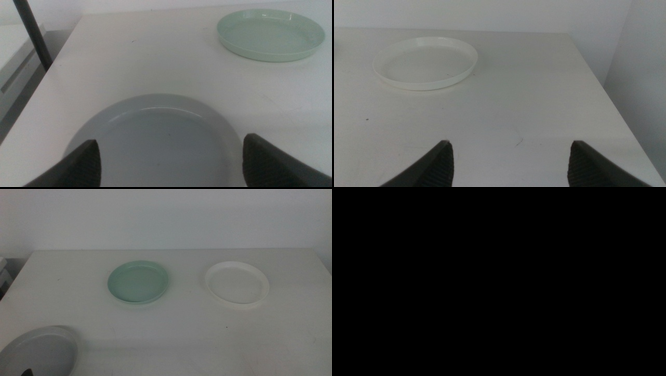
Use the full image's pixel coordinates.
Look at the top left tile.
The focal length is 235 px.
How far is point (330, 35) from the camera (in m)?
0.457
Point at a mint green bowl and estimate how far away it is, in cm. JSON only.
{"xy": [270, 34], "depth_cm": 47.3}
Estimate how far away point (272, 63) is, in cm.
39.0
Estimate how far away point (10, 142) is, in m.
0.289
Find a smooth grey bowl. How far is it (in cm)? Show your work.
Location: (155, 137)
Edge pixels: (71, 140), (239, 140)
Size in pixels = 239 - 71 = 168 px
Actual size: about 19.5 cm
Distance from the camera = focal length * actual size / size in pixels = 235 * 19.5 / 168 = 27.3 cm
